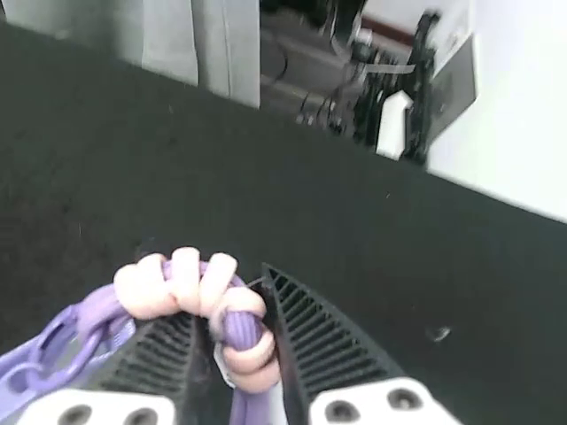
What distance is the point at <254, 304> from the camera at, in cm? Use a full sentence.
In this image, the depth of the point at <254, 304> is roughly 11.1 cm.

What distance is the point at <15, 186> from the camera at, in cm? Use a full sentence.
In this image, the depth of the point at <15, 186> is roughly 32.3 cm.

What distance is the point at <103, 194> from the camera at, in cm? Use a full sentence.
In this image, the depth of the point at <103, 194> is roughly 33.7 cm.

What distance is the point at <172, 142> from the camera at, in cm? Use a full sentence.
In this image, the depth of the point at <172, 142> is roughly 37.0 cm.

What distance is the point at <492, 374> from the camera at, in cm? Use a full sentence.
In this image, the depth of the point at <492, 374> is roughly 34.2 cm.

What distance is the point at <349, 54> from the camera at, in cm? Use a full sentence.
In this image, the depth of the point at <349, 54> is roughly 150.2 cm.

